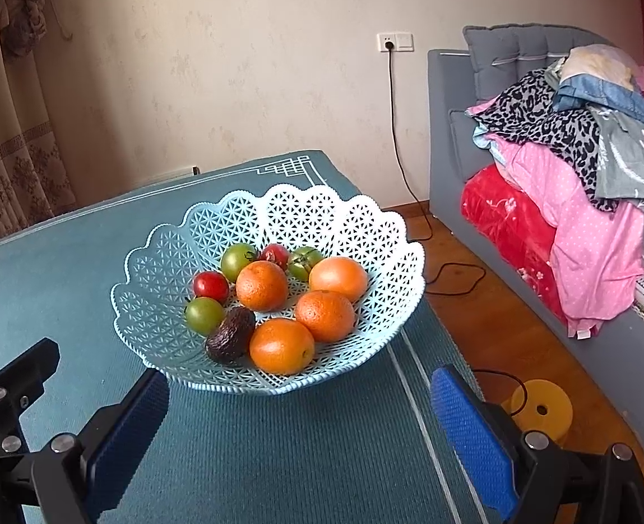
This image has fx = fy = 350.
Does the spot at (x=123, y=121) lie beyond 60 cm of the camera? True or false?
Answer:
True.
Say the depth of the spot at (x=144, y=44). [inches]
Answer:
The distance between the lens and the spot at (x=144, y=44) is 40.6 in.
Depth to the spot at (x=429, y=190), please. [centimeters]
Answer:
The range from the camera to the spot at (x=429, y=190) is 175.5 cm.
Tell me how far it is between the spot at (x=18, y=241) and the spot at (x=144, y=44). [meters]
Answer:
distance from the spot at (x=18, y=241) to the spot at (x=144, y=44) is roughly 1.024 m
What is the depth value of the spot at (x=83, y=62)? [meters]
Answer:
The z-distance from the camera to the spot at (x=83, y=62) is 0.972 m.
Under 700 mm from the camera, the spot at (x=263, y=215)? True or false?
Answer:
True.
